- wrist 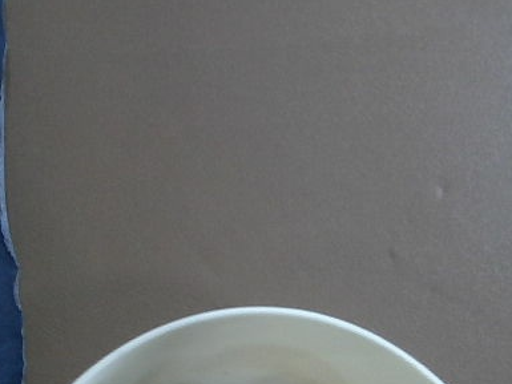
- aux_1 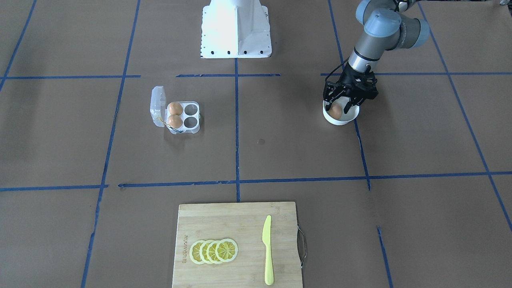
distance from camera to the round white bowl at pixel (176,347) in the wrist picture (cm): 15.7
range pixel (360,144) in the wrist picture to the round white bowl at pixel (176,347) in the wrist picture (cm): 9.6
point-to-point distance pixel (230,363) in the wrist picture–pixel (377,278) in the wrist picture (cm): 5.8
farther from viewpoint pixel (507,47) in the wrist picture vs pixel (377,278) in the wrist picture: pixel (507,47) in the wrist picture
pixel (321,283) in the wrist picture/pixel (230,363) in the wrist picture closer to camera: pixel (230,363) in the wrist picture
